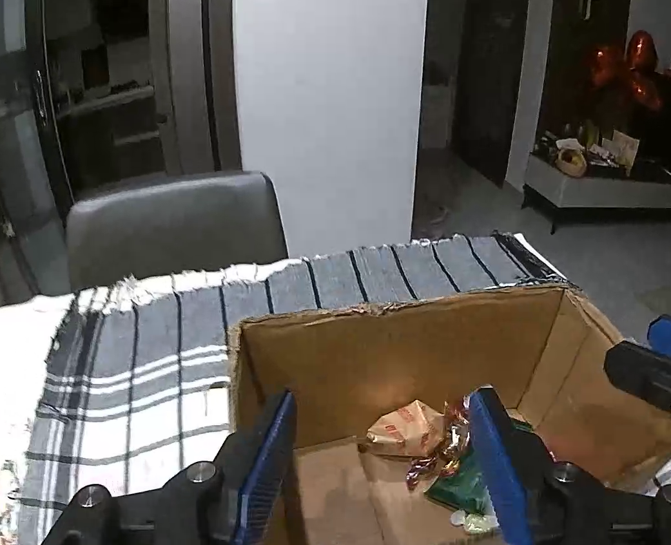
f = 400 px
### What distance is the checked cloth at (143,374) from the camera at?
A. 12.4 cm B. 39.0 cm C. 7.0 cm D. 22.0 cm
B.

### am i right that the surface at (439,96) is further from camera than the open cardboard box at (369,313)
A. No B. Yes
B.

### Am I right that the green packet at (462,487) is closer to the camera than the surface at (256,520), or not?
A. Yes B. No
B.

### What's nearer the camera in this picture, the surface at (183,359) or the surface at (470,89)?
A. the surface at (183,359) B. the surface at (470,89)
A.

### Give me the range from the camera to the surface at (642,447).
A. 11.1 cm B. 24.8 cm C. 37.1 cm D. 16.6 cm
D.

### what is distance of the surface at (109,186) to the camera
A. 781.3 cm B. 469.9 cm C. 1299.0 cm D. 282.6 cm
D.

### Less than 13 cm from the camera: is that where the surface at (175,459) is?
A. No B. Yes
A.

